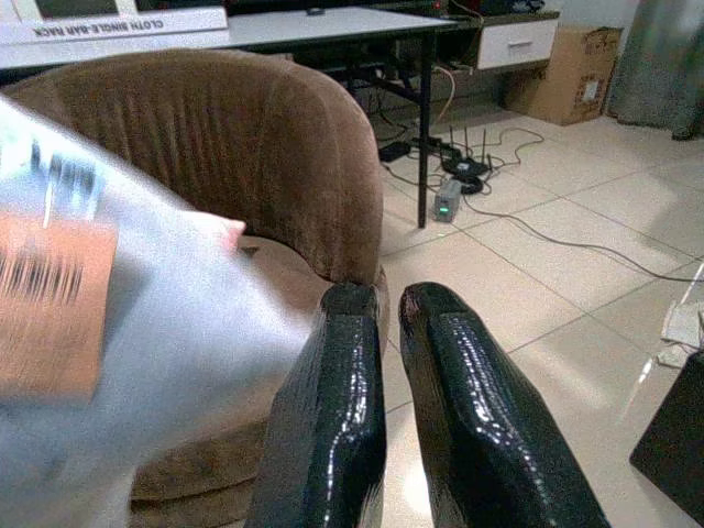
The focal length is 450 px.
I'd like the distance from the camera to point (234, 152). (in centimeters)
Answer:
89.8 cm
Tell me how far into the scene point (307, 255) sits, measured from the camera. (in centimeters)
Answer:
79.7 cm
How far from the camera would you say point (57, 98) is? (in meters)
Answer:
0.888 m
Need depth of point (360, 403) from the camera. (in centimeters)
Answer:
6.1 cm
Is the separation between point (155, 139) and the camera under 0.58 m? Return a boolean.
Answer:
false
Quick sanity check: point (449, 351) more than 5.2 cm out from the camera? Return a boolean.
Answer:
true
